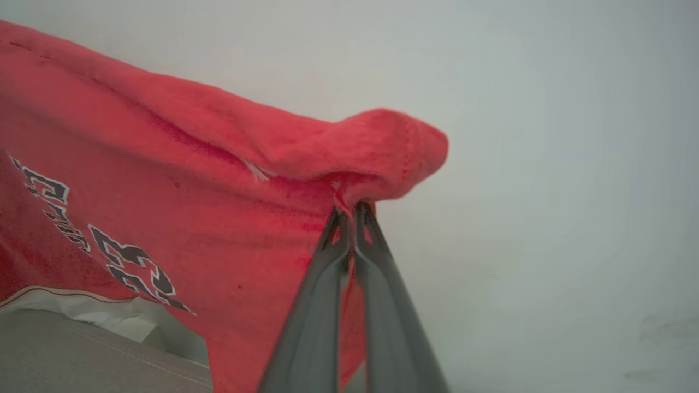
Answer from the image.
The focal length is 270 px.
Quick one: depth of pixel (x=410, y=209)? 27.2 cm
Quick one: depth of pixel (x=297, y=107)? 24.4 cm
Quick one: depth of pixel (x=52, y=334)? 28.5 cm
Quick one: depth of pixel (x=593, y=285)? 27.4 cm
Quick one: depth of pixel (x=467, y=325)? 32.6 cm
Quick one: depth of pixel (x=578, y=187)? 23.3 cm
